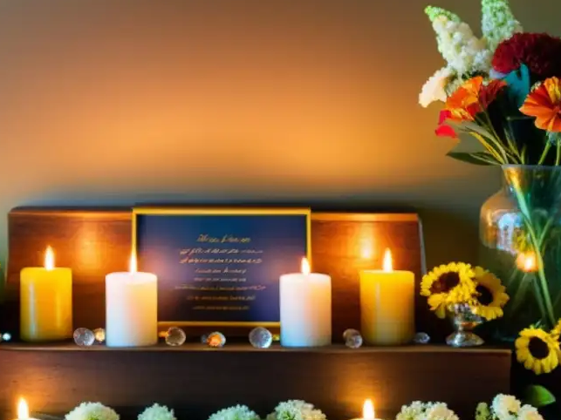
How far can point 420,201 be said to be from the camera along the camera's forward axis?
69.5 inches

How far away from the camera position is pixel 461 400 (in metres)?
1.53

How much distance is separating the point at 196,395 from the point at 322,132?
587 mm

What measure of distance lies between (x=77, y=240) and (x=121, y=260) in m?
0.09

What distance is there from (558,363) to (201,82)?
2.81 feet

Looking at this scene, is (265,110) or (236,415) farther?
(265,110)

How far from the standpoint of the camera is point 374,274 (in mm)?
1593

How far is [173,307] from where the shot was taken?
5.42ft

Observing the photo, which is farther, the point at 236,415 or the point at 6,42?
the point at 6,42

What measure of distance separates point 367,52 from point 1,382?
946 mm

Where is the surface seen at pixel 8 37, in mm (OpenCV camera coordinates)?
(-546, -348, 1726)

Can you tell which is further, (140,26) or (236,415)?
(140,26)

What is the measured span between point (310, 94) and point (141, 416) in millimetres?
721

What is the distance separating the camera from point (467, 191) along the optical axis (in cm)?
177

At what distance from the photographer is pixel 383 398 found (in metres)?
1.53

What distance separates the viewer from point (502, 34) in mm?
1587

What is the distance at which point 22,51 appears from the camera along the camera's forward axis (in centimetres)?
173

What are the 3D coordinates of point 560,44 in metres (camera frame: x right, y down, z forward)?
(0.46, -0.27, 1.48)

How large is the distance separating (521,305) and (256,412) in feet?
1.72

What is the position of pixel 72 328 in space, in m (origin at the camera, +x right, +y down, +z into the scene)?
(-0.40, 0.23, 1.64)

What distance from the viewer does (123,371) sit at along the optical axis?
150 cm
